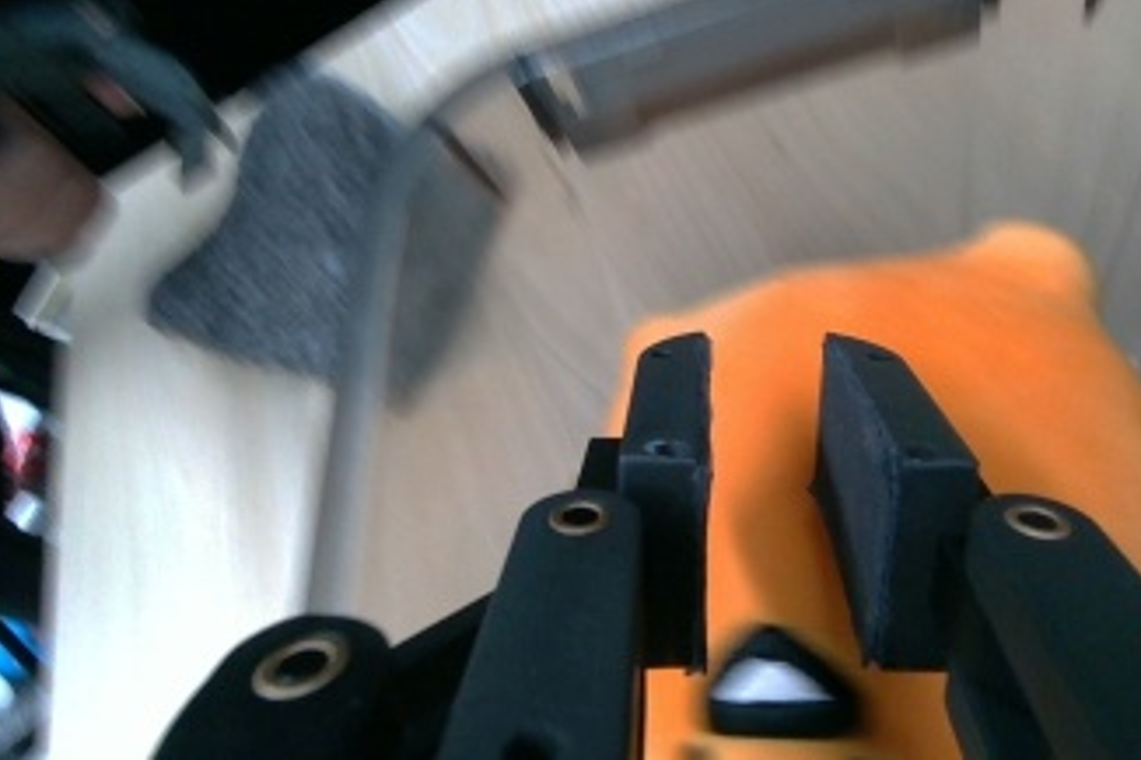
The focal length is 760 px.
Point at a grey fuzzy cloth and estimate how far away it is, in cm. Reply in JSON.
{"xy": [253, 295], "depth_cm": 29.8}
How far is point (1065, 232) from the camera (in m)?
0.242
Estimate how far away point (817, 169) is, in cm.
28.4
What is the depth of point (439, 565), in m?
0.260
